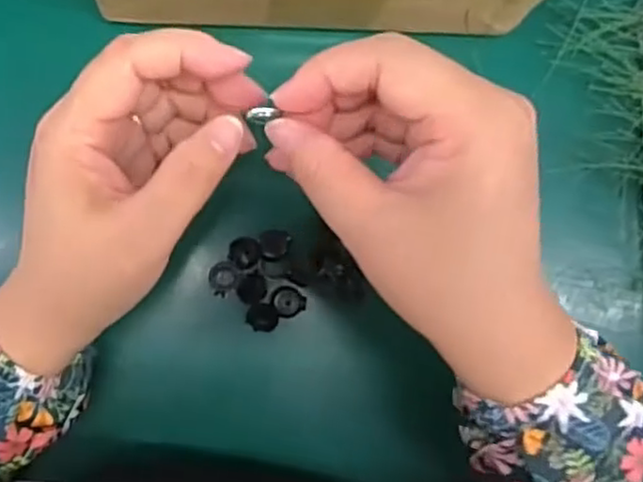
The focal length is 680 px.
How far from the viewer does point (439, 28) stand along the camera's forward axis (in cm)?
34.0

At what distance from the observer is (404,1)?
31.5 centimetres

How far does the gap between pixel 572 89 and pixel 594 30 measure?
28 mm

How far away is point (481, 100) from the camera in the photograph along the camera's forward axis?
21.1 centimetres

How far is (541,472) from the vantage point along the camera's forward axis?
245 millimetres

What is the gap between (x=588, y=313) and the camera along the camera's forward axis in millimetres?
376

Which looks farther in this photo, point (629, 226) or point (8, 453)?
point (629, 226)

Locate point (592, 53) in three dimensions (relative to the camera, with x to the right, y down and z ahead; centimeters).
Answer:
(13.0, -9.1, 36.0)

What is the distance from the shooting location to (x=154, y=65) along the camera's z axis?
0.225m

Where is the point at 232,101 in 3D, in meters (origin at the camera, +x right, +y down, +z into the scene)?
(-0.034, -0.052, 0.255)

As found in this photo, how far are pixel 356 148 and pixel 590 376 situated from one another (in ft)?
0.379

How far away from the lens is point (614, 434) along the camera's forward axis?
25.1cm

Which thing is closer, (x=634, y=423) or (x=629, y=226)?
(x=634, y=423)

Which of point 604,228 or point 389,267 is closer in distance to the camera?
point 389,267

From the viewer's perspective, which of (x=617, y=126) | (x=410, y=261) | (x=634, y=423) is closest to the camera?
(x=410, y=261)

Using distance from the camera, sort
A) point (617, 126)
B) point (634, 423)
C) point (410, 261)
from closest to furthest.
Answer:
point (410, 261) → point (634, 423) → point (617, 126)

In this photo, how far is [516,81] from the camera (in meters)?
0.376

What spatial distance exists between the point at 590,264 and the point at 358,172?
0.197m

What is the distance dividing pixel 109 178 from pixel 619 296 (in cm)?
27.1

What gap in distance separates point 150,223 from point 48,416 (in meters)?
0.100

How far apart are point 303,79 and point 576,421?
0.148 m

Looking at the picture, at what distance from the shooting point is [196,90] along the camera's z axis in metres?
0.258

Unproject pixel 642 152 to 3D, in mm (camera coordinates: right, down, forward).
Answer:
(153, -42, 359)
